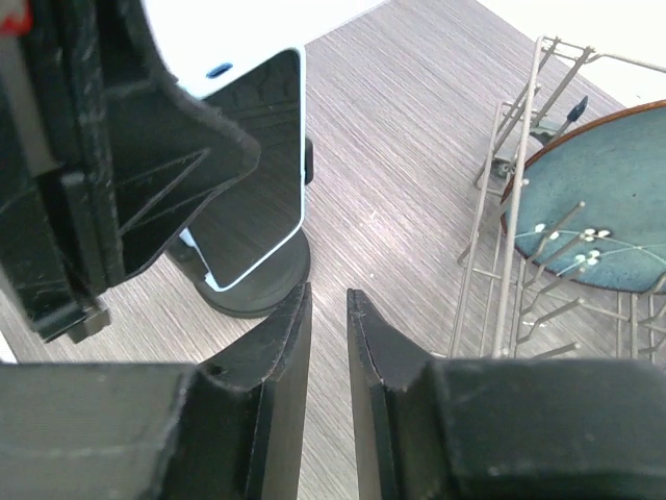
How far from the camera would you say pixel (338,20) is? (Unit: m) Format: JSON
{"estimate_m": 0.550}
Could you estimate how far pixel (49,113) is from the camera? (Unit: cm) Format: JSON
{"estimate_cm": 7.0}
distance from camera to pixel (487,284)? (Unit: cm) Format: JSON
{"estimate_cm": 39.8}
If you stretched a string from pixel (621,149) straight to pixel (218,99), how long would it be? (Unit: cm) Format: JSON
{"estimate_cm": 24.8}
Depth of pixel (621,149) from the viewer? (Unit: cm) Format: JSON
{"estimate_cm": 25.3}
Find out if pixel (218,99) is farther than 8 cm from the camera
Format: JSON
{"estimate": true}
